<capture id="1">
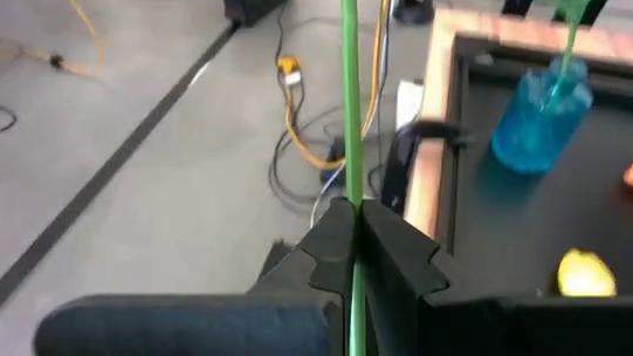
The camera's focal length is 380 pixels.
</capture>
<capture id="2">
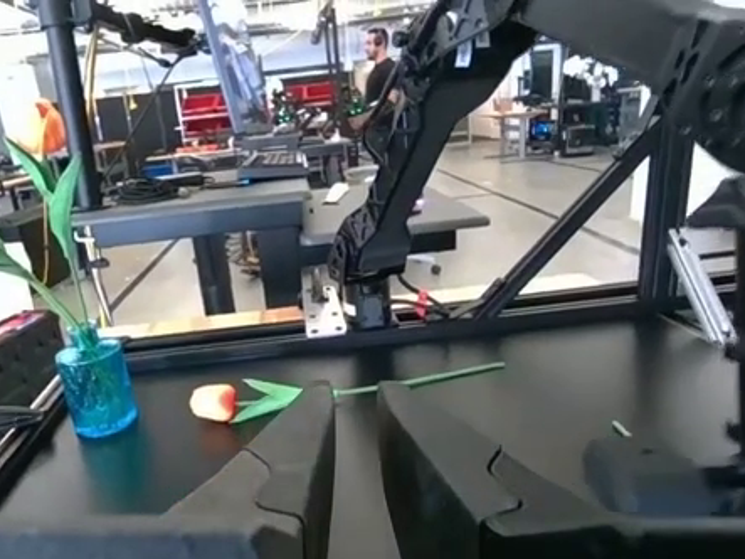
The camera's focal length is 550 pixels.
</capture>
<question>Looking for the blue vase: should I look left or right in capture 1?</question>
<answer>right</answer>
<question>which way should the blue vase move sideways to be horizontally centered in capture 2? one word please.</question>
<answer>right</answer>
